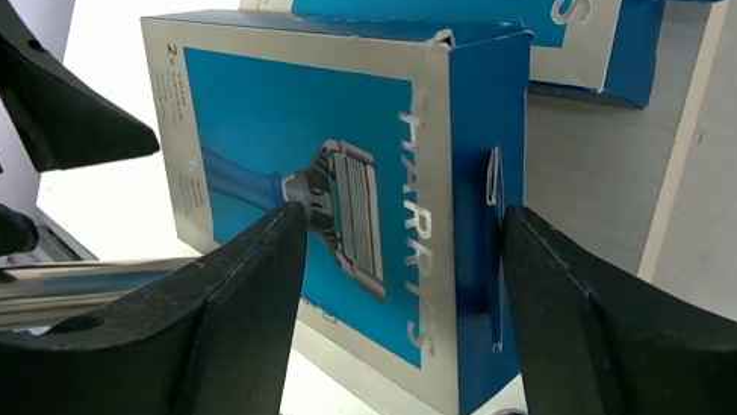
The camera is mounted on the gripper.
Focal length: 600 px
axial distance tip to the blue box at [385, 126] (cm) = 2.2
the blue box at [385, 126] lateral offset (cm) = left by 0.2
